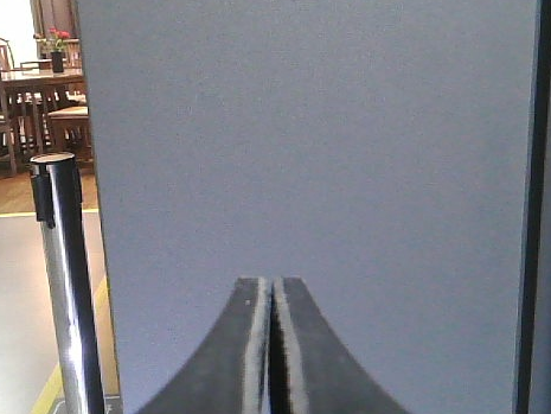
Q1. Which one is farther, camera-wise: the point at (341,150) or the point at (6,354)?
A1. the point at (6,354)

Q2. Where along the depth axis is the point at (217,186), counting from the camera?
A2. 52.5 cm

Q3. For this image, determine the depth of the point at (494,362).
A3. 58.9 cm

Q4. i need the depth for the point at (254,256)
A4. 54.4 cm

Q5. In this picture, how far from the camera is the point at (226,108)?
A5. 50.7 cm

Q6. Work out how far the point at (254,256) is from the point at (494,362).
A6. 26.0 cm

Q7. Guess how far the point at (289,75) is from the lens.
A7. 50.3 cm

